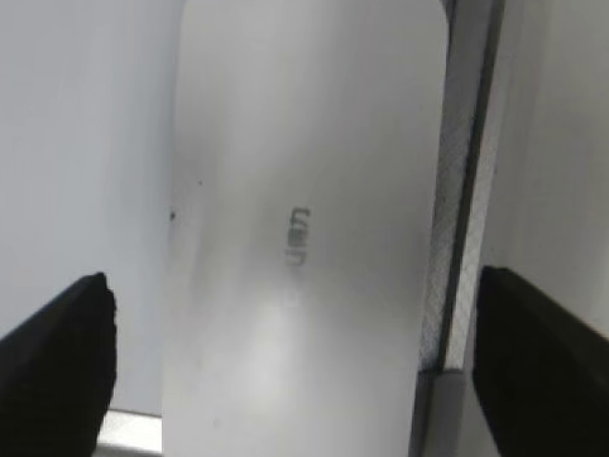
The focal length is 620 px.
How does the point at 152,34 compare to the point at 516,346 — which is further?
the point at 152,34

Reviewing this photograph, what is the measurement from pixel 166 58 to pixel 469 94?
3.27 inches

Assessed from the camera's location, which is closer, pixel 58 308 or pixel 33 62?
pixel 58 308

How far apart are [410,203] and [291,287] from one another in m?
0.04

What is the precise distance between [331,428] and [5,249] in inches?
4.17

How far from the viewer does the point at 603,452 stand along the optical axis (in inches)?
3.08

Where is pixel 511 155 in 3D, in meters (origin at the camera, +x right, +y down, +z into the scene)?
(0.057, -0.020, 0.172)

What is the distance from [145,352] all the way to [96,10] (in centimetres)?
9.9

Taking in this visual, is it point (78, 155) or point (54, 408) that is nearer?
point (54, 408)

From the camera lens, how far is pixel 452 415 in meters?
0.18

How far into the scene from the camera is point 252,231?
0.15 m

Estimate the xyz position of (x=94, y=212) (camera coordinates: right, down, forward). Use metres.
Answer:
(-0.061, -0.005, 0.179)

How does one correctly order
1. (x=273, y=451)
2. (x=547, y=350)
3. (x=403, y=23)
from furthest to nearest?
(x=273, y=451), (x=403, y=23), (x=547, y=350)

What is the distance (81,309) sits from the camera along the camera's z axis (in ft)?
0.34

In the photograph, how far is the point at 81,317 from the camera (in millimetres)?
103

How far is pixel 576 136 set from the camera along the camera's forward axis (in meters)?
0.17

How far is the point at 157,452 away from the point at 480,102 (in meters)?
0.13

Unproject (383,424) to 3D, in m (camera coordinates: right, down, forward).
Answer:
(0.020, 0.049, 0.159)

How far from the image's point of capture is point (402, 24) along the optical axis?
14.3 centimetres

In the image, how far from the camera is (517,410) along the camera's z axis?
104 millimetres

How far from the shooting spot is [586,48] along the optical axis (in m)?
0.17

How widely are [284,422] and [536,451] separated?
0.08m

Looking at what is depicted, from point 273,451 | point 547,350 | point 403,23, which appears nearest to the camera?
point 547,350
